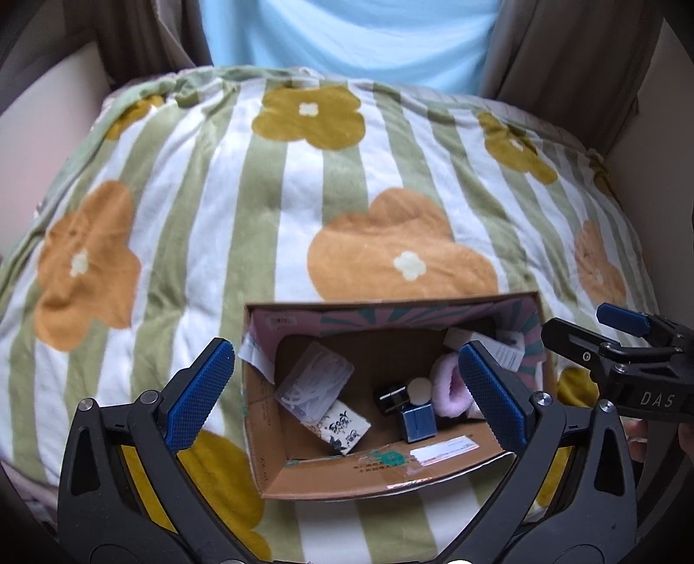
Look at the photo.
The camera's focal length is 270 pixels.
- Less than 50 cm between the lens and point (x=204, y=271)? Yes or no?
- Yes.
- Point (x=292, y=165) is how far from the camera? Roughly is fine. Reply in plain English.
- 45 cm.
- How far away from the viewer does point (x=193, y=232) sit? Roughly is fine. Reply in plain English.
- Roughly 36 cm from the viewpoint.
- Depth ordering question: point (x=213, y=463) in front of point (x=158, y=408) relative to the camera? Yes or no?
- No.
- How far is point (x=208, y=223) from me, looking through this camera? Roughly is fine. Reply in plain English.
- 38 cm from the camera.
